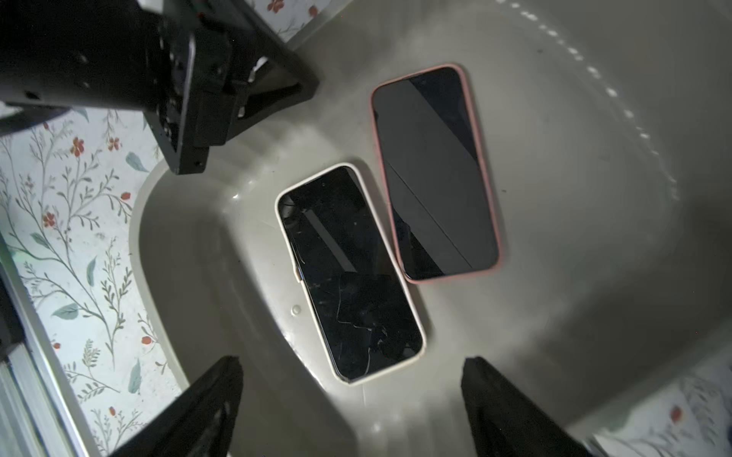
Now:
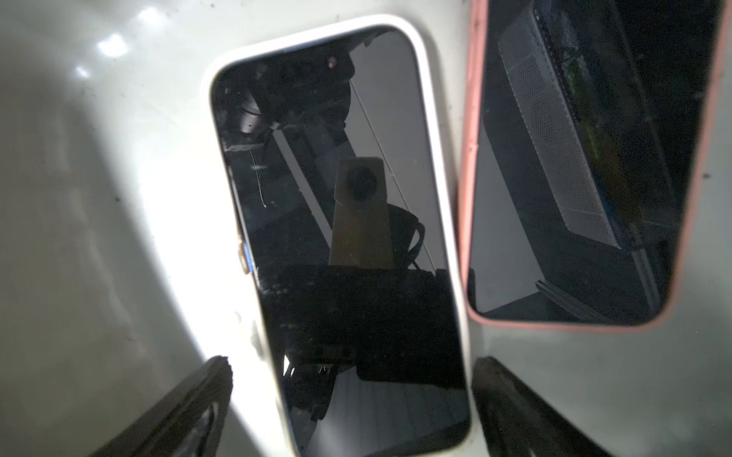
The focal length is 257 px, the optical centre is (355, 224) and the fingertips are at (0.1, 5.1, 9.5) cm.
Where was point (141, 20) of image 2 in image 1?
[246, 184]
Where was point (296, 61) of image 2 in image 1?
[309, 186]
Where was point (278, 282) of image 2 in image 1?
[315, 281]
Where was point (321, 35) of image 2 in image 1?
[317, 175]
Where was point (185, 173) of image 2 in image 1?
[269, 243]
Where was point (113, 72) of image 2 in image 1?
[236, 207]
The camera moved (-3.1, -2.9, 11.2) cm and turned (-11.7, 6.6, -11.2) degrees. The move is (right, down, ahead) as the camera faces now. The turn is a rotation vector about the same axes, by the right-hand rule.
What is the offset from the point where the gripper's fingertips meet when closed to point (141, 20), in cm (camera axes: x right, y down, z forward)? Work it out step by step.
Match in image 1: (246, 184)
Lens distortion: small, but non-square pixels can throw off triangulation
Estimated depth ≈ 9.6 cm
Right of the camera ≈ -8.0 cm
Down from the camera ≈ -7.2 cm
From the fingertips = (right, down, depth) - fingertips = (-8.0, -7.2, 9.6) - (0.1, 5.1, 9.5) = (-8.1, -12.3, 0.1) cm
Between the fingers? no
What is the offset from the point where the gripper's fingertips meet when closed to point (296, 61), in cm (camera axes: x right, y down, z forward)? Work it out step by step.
Match in image 1: (309, 186)
Lens distortion: small
With the camera's turn undone = (309, 186) rotated by (11.7, -6.6, 11.2) degrees = (289, 116)
Parallax in y = 116 - 61 = 55 px
Pixels from centre = 116 - 224 = -108 px
Depth = (focal length · move down - pixels from centre · move ahead) / parallax = (257 · (-2.9) - (-108) · 11.2) / 55 = (-745.3 - (-1209.6)) / 55 = 464.3 / 55 = 8.4 cm
Right of the camera ≈ -1.9 cm
Down from the camera ≈ -5.0 cm
From the fingertips = (right, down, depth) - fingertips = (-1.9, -5.0, 8.4) - (0.1, 5.1, 9.5) = (-2.0, -10.1, -1.1) cm
Between the fingers? no
